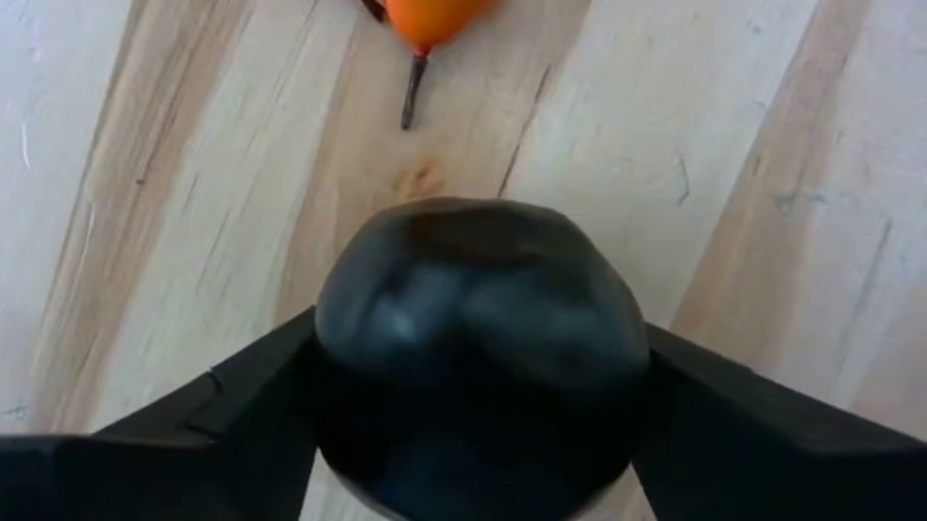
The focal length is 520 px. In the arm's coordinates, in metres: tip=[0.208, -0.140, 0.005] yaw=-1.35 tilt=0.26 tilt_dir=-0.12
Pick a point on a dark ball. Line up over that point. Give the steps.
Dark ball: pixel (483, 327)
Where the gripper would land: (466, 329)
Error right in the image ≈ -0.004 m
Error up in the image ≈ 0.011 m
Image right, in the arm's axes = (cos(yaw), sin(yaw)) = (cos(-1.35), sin(-1.35)) = (0.219, -0.976)
Image up, in the arm's axes = (-sin(yaw), cos(yaw)) = (0.976, 0.219)
Move = error right * image right + error up * image up = -0.004 * (0.219, -0.976) + 0.011 * (0.976, 0.219) = (0.010, 0.006) m
Goal = tip + move = (0.208, -0.140) + (0.010, 0.006) = (0.218, -0.134) m
Length of the move = sqrt(0.010^2 + 0.006^2) = 0.012 m
Lined up before the move (within 0.02 m)? 0.012 < 0.02, so yes
